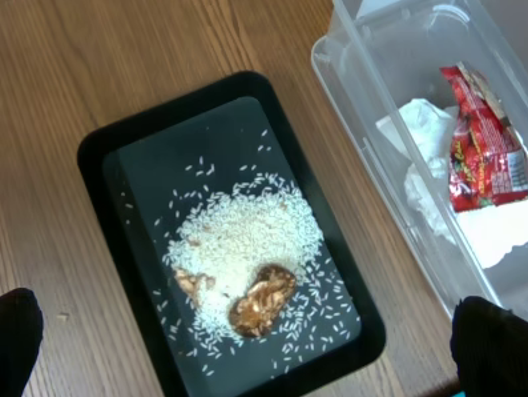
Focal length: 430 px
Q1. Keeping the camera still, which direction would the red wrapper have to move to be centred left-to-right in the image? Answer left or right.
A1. left

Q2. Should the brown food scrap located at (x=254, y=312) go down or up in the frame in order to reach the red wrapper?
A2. up

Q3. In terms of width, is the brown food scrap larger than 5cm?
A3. no

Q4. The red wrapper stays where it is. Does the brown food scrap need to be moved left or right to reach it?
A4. right

